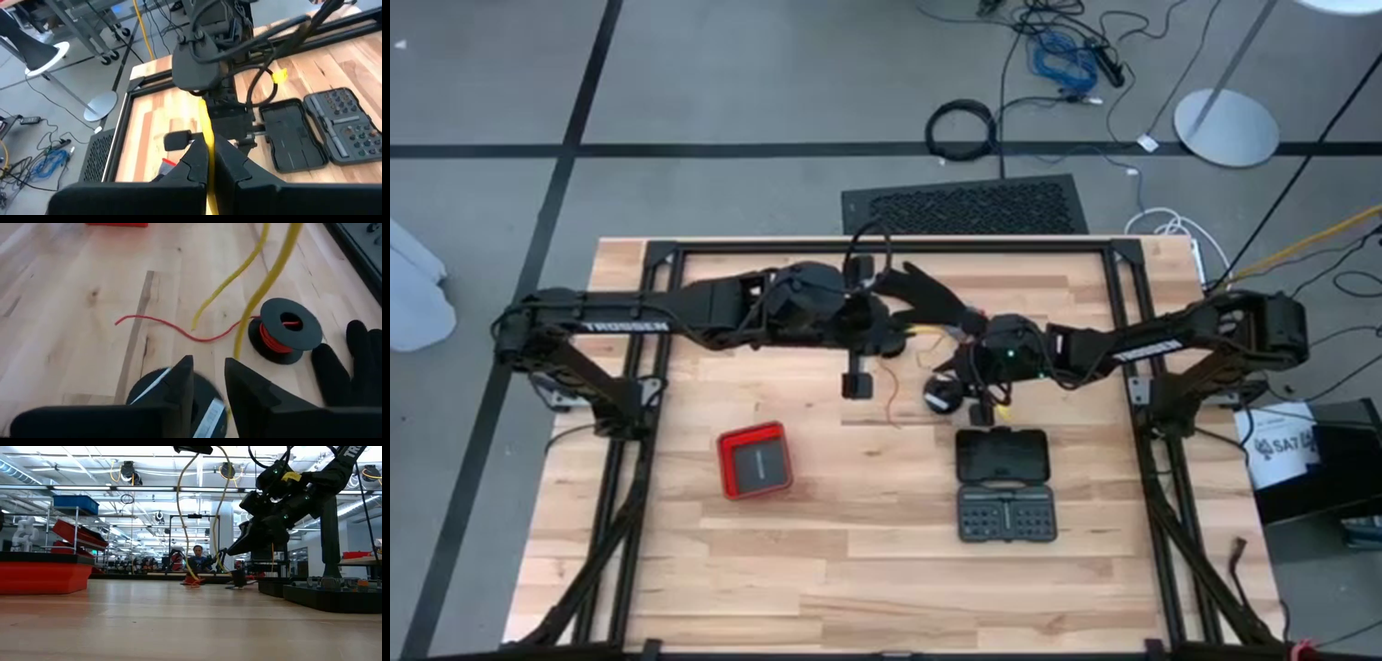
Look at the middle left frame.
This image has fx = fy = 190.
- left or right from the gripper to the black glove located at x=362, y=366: Right.
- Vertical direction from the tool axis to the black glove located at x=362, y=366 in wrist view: Down.
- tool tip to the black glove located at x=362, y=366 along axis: 87 mm.
